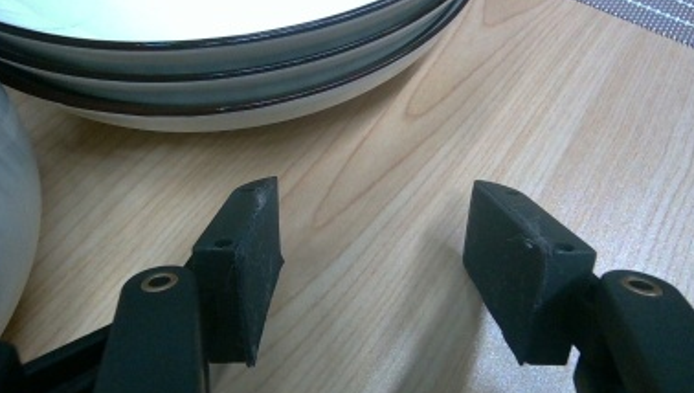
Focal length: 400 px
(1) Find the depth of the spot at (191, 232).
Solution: Roughly 0.110 m.
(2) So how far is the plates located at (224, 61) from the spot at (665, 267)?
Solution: Close to 0.125 m.
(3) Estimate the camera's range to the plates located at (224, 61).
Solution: About 0.084 m from the camera.
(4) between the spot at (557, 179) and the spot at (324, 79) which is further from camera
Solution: Farther: the spot at (557, 179)
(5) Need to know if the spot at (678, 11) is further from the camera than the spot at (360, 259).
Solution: yes
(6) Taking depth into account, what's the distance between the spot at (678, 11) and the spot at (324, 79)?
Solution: Best guess: 0.162 m.
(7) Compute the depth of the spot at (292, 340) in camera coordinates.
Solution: About 0.097 m.
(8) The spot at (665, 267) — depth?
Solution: I'd say 0.109 m.
